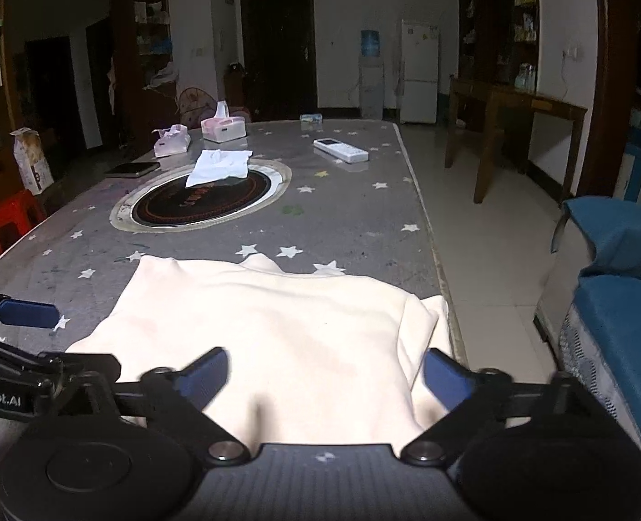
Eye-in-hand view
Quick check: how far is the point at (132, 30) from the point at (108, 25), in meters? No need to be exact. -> about 1.07 meters
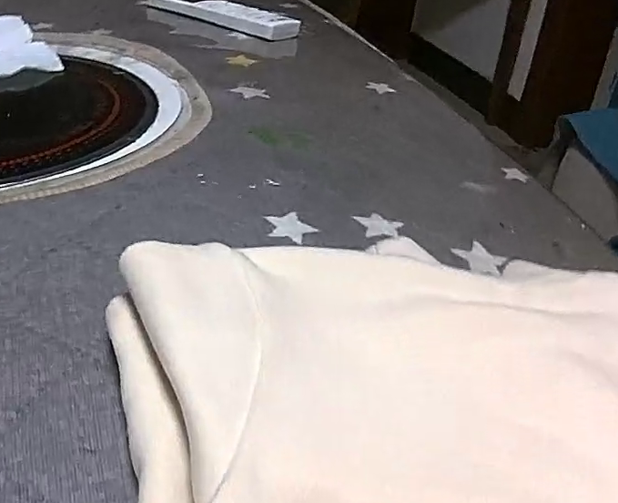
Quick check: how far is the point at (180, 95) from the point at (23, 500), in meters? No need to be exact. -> about 0.33 meters
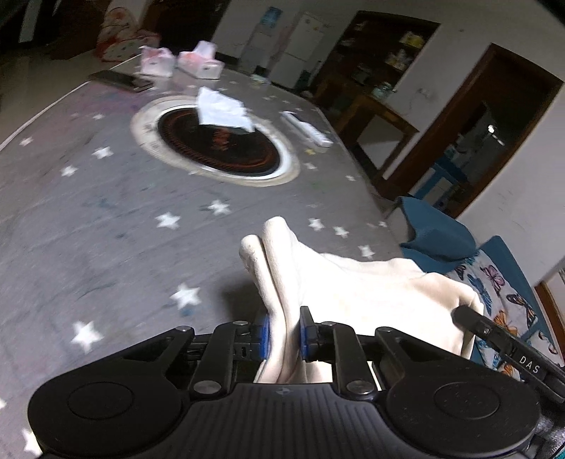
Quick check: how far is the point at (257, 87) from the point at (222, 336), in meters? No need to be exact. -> about 0.89 meters
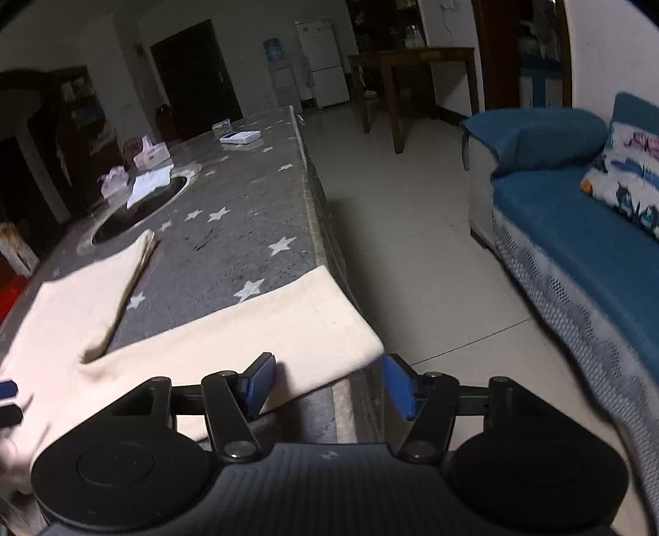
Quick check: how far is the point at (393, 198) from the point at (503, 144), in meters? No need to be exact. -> about 0.87 meters
